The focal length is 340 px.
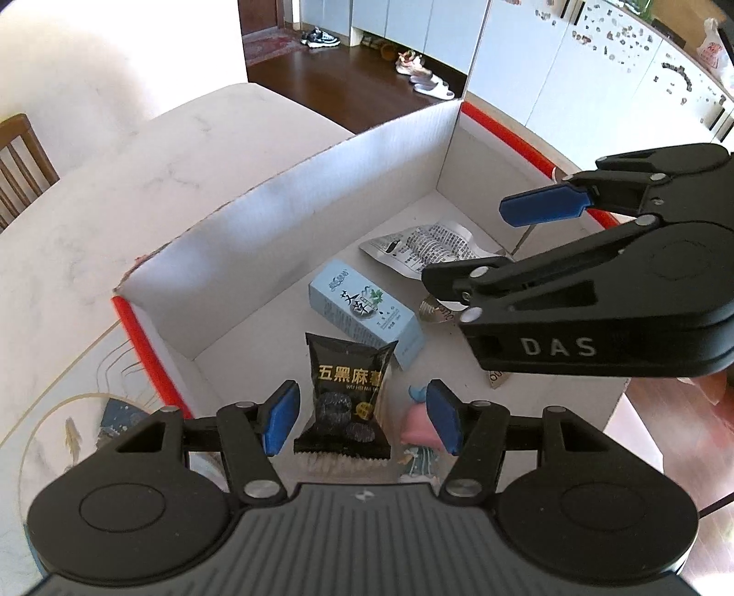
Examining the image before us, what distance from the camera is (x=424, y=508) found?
0.06m

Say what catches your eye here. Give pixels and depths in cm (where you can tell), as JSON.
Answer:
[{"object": "black snack packet", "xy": [347, 399]}, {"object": "white printed pouch", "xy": [427, 245], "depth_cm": 23.2}, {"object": "pale blue carton", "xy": [363, 312], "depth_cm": 21.2}, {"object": "silvery packet", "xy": [436, 312], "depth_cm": 23.9}, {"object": "white cardboard box", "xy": [285, 229]}]

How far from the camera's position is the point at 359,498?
0.199 feet

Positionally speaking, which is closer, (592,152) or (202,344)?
(202,344)

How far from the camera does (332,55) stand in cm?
173.1

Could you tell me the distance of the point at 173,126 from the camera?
0.33 m

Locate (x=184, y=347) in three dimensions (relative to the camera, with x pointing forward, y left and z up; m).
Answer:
(0.214, 0.121, -0.019)

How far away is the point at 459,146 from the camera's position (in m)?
0.26

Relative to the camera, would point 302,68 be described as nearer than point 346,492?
No

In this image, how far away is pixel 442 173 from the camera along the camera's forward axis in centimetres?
29.2

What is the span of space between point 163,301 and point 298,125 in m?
0.28

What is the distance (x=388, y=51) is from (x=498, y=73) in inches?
34.12

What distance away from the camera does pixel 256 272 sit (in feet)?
0.72

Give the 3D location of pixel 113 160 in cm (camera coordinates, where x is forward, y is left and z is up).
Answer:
(30.5, 29.9, 19.1)

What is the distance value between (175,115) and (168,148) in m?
0.07

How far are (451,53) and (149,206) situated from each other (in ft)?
5.93

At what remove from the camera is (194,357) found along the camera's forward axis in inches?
9.06
